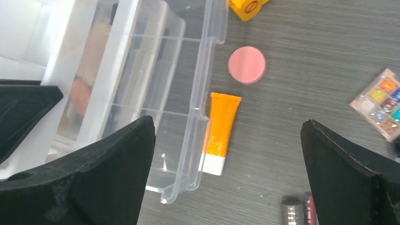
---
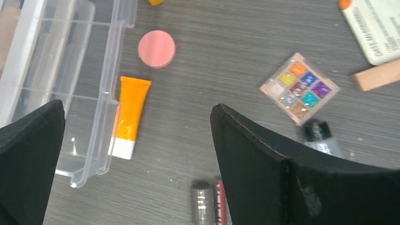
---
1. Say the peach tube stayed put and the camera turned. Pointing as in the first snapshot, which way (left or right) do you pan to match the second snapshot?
Right
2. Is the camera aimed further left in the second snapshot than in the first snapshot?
No
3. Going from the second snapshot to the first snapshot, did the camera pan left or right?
Left
